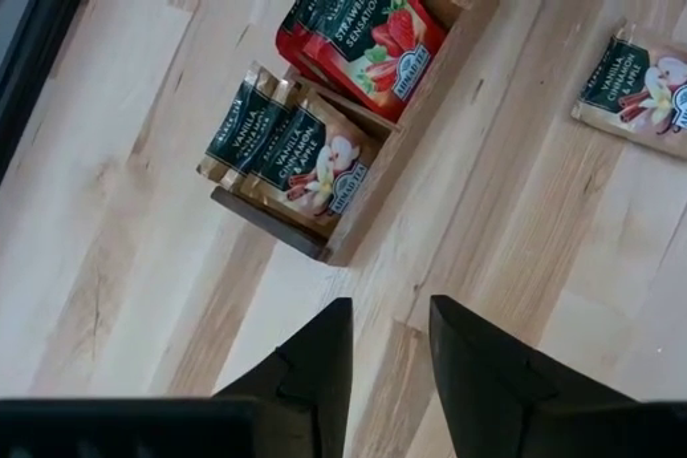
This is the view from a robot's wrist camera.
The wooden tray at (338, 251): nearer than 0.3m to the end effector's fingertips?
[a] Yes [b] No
a
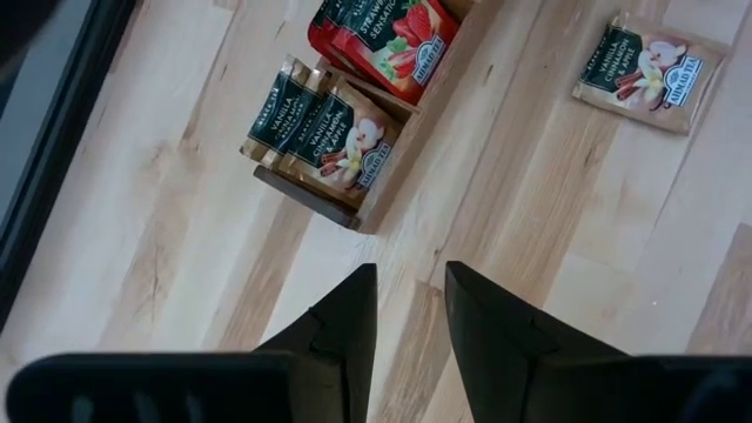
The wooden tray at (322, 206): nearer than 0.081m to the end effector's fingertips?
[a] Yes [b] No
b
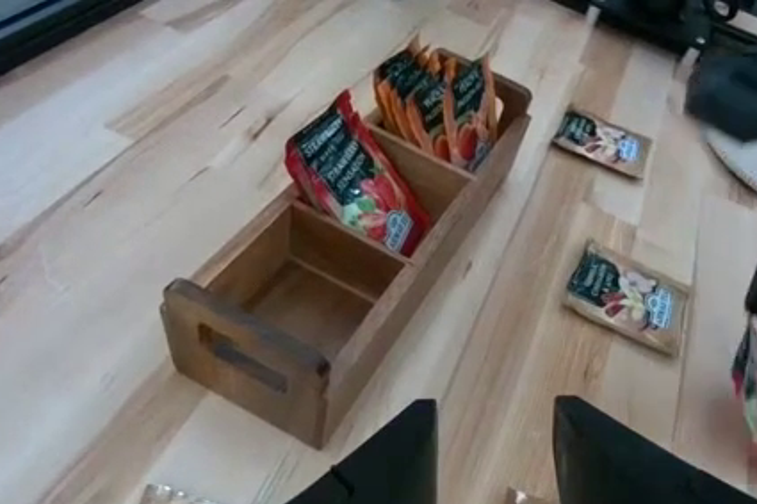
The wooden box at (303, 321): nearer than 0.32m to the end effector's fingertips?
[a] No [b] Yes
b
